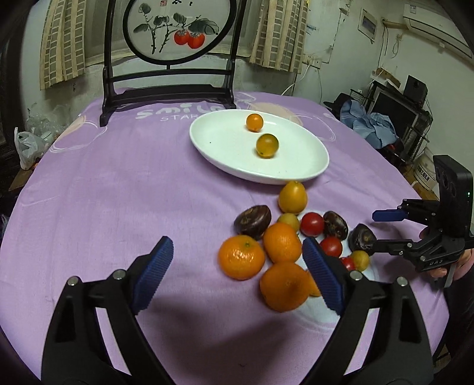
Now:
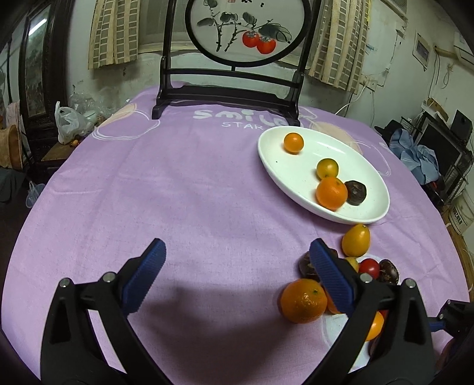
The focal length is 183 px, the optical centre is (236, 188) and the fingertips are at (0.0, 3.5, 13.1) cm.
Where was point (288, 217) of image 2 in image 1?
[220, 187]
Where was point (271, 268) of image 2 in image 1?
[207, 232]
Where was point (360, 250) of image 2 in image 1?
[297, 205]
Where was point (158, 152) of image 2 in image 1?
[105, 153]
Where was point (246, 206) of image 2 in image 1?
[181, 184]
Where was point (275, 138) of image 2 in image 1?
[208, 123]
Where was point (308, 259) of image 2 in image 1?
[240, 218]
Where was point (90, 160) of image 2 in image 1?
[49, 172]
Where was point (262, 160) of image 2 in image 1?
[193, 143]
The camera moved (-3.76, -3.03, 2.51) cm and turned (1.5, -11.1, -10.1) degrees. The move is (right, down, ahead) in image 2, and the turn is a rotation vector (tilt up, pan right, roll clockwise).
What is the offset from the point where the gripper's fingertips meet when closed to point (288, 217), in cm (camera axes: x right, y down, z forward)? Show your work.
Same point in image 1: (220, 187)
Lens distortion: small
Without the rotation = (220, 187) rotated by (-1.5, 11.1, 10.1) degrees = (255, 192)
Shift in x = 255 - 288 = -33 px
Pixels from centre = 255 - 236 = 19 px
Depth = (focal length * move right - pixels from centre * move ahead) / shift = (183 * (-3.76) - 19 * 2.51) / (-33) = (-688.08 - 47.69) / (-33) = -735.77 / (-33) = 22.3 cm
Right of the camera: about 6.5 cm
Down from the camera: about 3.7 cm
From the fingertips = (right, down, depth) - fingertips = (6.5, 3.7, 22.3) - (0.0, 3.5, 13.1) = (6.5, 0.2, 9.2) cm
Would the fingertips close on that exact spot? no
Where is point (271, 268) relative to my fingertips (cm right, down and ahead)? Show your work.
Same point in image 1: (207, 232)
Lens distortion: too large to triangulate
Depth by eye: about 16.8 cm
Right of the camera: about 3.4 cm
Down from the camera: about 8.1 cm
From the fingertips = (right, down, depth) - fingertips = (3.4, 8.1, 16.8) - (0.0, 3.5, 13.1) = (3.4, 4.6, 3.7) cm
Would the fingertips close on that exact spot? no
